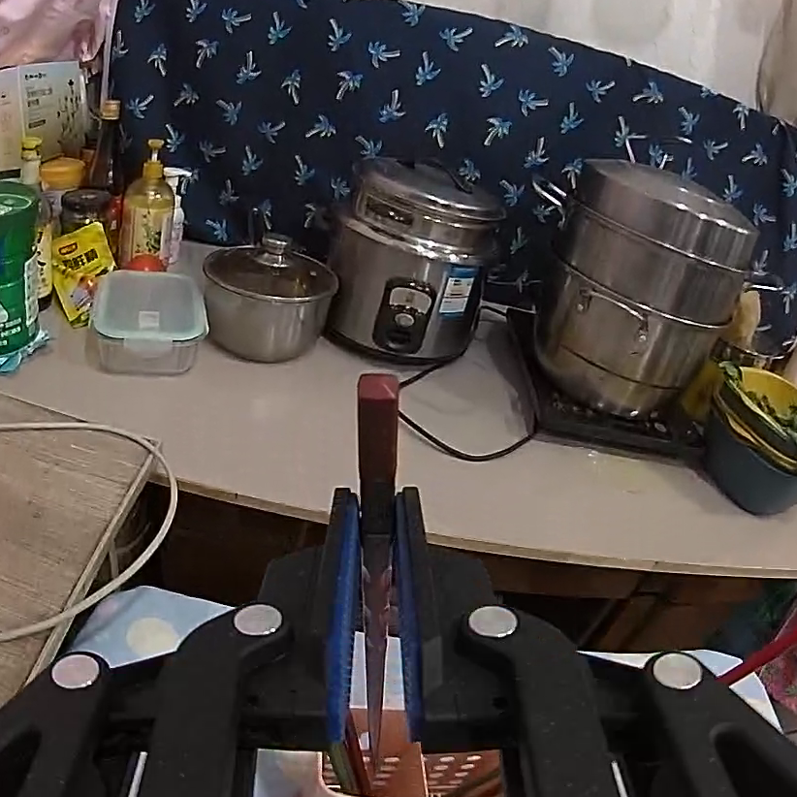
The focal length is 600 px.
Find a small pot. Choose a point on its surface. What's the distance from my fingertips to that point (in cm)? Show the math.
Where the fingertips would meet: pixel (375, 503), depth ≈ 13.1 cm
Small pot: pixel (269, 295), depth ≈ 75.6 cm
Ahead = object depth − fingertip depth = 75.6 − 13.1 = 62.5 cm
Right of the fingertips ≈ -13.7 cm
Down from the fingertips ≈ -10.3 cm
Straight-line distance = √(ahead² + right² + down²) = √(62.5² + (-13.7)² + (-10.3)²) = 64.8 cm
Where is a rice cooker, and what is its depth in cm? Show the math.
Location: (414, 246)
Edges: (332, 248), (484, 274)
Apparent size = √((484 − 332)² + (274 − 248)²) = 154 px
Real size ≈ 21.7 cm
Depth = focal length × real size / apparent size = 600 × 21.7 / 154 = 84.5 cm
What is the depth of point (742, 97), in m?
1.001
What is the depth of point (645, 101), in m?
0.913
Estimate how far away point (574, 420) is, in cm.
77.5
